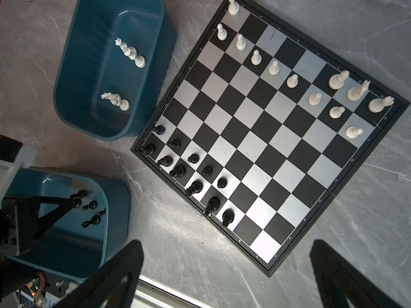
Left or right: which way must the jaws travel to line up with the board at (252, 128)?

right

Tell me the distance from the camera to the board at (252, 128).

28.1 cm

